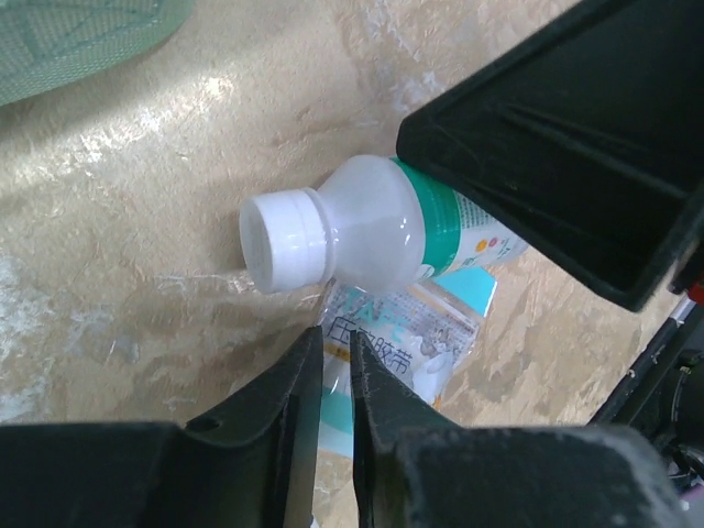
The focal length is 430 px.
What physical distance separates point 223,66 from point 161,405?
0.110 m

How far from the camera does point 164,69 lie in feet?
0.416

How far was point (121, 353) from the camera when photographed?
12.9 centimetres

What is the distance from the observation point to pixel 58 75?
102 mm

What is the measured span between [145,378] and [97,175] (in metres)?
0.063

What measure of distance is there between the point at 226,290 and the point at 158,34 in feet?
0.252

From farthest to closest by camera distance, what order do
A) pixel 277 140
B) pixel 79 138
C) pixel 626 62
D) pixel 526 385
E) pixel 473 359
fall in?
pixel 526 385 → pixel 473 359 → pixel 277 140 → pixel 79 138 → pixel 626 62

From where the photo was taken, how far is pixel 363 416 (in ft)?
0.260

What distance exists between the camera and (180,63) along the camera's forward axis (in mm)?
129

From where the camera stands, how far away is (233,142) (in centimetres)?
13.9

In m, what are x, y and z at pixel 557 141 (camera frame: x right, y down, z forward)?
(0.043, -0.028, 0.093)

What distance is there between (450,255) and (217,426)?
0.082 m

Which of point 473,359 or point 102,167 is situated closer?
point 102,167

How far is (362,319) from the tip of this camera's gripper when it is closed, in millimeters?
14

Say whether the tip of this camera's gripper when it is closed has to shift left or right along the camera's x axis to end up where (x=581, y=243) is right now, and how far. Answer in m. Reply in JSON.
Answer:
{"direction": "right", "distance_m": 0.056}

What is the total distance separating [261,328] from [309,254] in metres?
0.048

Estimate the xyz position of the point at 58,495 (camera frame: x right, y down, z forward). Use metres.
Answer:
(-0.021, 0.016, 0.030)

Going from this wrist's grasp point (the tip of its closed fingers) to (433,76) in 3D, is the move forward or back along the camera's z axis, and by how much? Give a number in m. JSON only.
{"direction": "forward", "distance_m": 0.030}

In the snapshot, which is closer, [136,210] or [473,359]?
[136,210]

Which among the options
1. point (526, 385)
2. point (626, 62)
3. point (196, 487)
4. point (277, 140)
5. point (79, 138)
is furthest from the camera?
point (526, 385)

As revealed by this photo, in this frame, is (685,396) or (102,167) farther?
(685,396)

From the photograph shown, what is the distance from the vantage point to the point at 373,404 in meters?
0.083

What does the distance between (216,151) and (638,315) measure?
0.286m

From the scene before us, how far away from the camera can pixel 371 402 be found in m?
0.084

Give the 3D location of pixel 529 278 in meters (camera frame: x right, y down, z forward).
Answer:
(0.089, 0.006, 0.223)

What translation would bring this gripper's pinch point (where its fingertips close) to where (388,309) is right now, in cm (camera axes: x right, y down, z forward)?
(1.9, -0.9, 1.3)

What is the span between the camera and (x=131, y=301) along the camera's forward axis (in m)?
0.129
